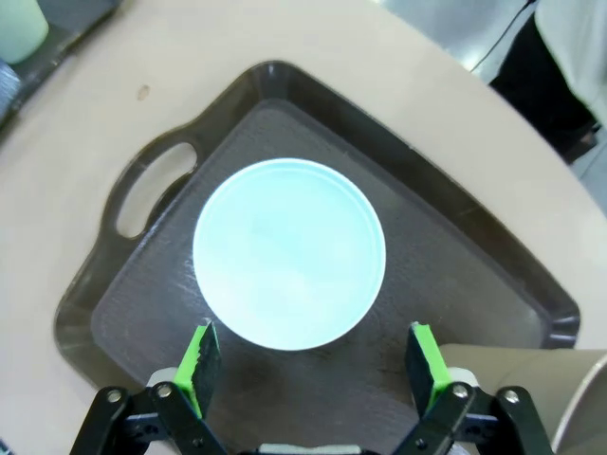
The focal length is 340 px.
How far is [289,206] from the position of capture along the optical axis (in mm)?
202

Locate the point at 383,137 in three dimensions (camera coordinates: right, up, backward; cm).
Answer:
(5.8, 7.6, -25.5)

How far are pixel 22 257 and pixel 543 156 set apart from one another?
515 millimetres

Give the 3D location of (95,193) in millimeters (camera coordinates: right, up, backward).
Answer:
(-171, 34, -238)

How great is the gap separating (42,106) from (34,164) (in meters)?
0.060

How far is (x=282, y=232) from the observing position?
19.9 centimetres

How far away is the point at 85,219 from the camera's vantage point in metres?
0.234

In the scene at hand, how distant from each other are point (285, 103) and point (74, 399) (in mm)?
299

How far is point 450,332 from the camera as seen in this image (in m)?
0.256

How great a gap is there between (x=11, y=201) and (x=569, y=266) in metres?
0.549

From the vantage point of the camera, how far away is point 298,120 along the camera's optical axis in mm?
265

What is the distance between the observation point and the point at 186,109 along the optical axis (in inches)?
10.15

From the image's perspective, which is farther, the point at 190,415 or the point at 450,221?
the point at 450,221

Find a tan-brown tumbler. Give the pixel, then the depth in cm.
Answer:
[564,398], 9.9 cm

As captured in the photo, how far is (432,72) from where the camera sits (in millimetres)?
296

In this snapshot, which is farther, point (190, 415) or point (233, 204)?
point (233, 204)

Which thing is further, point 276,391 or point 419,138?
point 419,138

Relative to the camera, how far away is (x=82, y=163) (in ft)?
0.787
